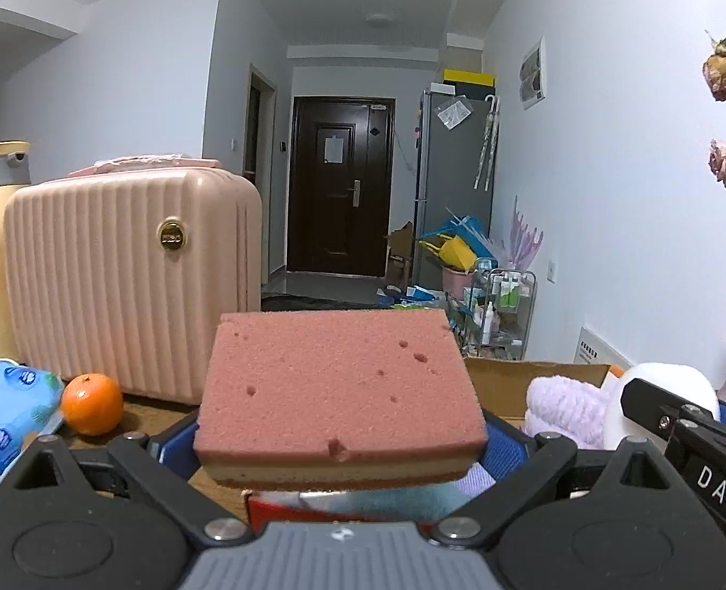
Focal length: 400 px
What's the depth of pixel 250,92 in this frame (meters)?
I'd say 3.10 m.
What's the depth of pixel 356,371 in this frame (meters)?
I'd say 0.14 m.
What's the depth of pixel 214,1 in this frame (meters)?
I'd say 2.11 m.
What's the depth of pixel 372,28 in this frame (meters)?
I'd say 3.46 m.
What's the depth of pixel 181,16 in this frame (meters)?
I'd say 2.13 m.
